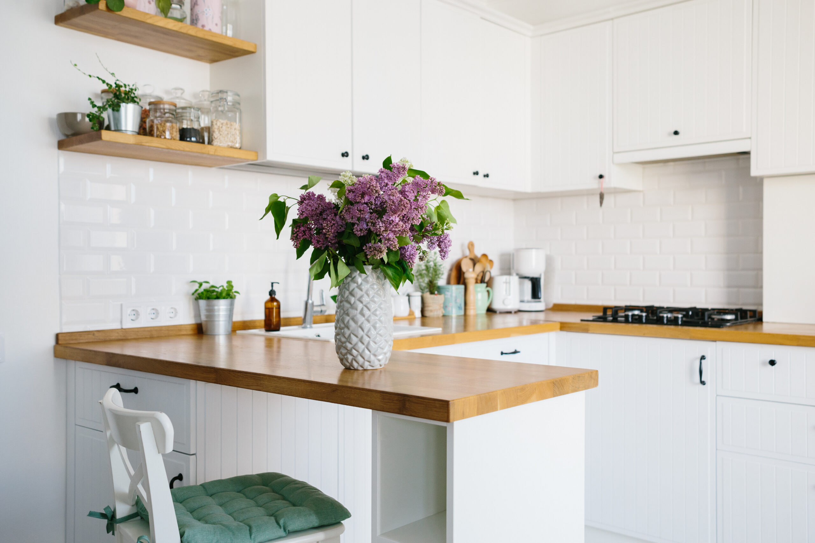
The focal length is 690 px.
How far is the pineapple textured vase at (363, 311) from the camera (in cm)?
165.0
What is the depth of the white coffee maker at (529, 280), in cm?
379.9
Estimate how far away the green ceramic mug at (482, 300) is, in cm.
369.1
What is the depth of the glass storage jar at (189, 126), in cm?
243.4
